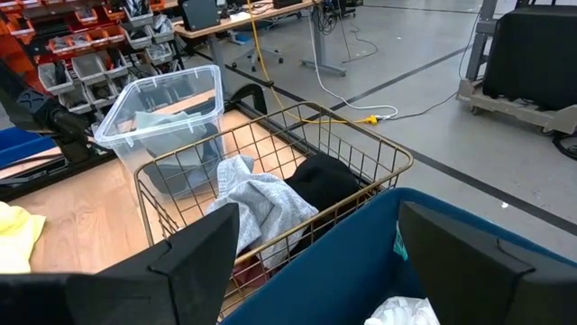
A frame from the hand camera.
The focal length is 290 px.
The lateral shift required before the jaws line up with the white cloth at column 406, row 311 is 3.8in to the right.
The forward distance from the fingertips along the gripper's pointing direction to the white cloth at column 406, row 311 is 4.2in.
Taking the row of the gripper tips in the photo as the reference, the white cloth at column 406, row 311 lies below it.
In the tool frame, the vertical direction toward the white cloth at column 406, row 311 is down.
